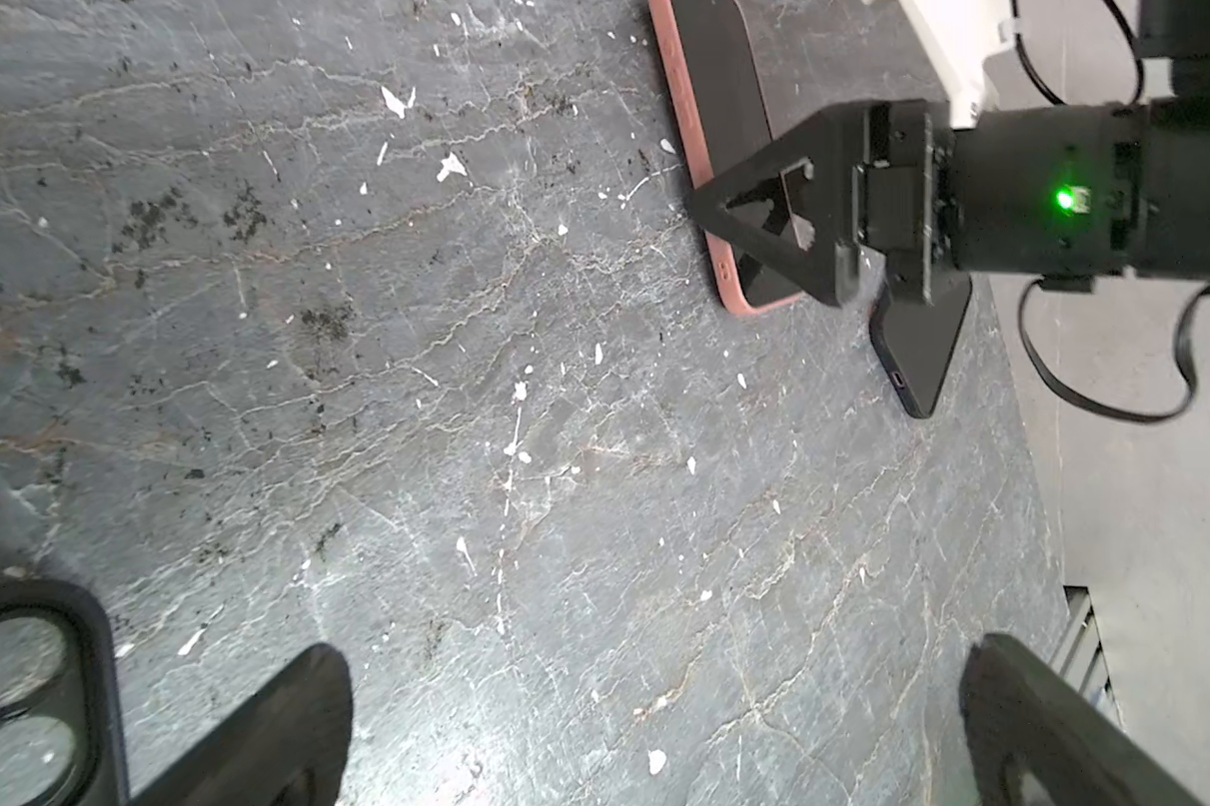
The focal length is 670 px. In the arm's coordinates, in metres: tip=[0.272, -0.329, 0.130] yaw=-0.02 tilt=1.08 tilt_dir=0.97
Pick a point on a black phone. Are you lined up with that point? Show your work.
Black phone: at (913, 331)
Where the gripper would land if it went straight down: (342, 644)
Error right in the image ≈ 0.326 m
Error up in the image ≈ 0.152 m
Image right, in the arm's axes = (cos(yaw), sin(yaw)) = (cos(-0.02), sin(-0.02)) = (1.000, -0.020)
Image up, in the arm's axes = (-sin(yaw), cos(yaw)) = (0.020, 1.000)
Move = error right × image right + error up × image up = 0.326 × (1.000, -0.020) + 0.152 × (0.020, 1.000) = (0.329, 0.145) m
Target = tip + move = (0.272, -0.329) + (0.329, 0.145) = (0.601, -0.184) m
Distance to move = √(0.329² + 0.145²) = 0.360 m
Lined up (within 0.02 m)? 0.360 ≥ 0.02, so no
